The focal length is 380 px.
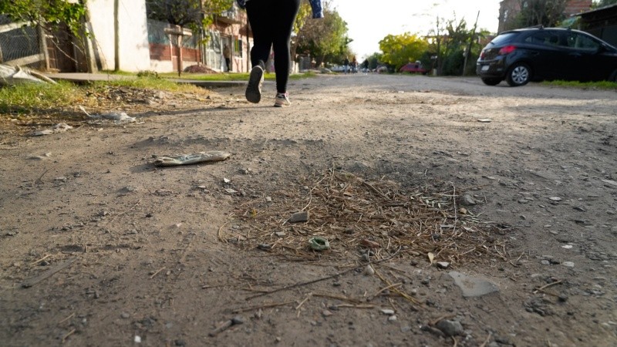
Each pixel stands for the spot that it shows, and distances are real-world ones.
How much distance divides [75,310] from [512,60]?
10.3 meters

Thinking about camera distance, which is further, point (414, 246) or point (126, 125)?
point (126, 125)

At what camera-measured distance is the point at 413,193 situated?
6.31 ft

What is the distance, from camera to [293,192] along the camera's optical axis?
1.93 m

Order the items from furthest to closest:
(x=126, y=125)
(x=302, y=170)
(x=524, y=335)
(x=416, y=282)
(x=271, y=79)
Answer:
(x=271, y=79) > (x=126, y=125) > (x=302, y=170) > (x=416, y=282) > (x=524, y=335)

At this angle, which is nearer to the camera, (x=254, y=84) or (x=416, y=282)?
(x=416, y=282)

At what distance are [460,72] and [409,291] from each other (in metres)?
32.6

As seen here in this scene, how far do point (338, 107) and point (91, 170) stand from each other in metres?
2.64

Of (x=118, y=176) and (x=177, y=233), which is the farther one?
(x=118, y=176)

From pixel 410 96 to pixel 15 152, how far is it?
465 cm

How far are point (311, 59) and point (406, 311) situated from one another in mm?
57213

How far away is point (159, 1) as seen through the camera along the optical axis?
17.8 metres

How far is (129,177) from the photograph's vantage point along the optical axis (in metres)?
2.01

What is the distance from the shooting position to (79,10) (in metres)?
4.52

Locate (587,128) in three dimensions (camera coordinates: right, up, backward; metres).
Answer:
(2.25, 0.36, -3.06)

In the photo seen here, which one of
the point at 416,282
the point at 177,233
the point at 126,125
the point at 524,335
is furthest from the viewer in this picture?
the point at 126,125

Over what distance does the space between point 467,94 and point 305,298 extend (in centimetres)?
585

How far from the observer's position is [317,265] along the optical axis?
1339mm

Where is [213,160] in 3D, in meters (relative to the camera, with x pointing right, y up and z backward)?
(-0.56, 0.08, -2.22)

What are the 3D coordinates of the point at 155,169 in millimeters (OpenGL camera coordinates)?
(-858, 24, -2129)

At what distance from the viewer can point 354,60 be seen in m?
55.0

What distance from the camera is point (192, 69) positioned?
1847 cm

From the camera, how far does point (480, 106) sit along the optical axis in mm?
4359
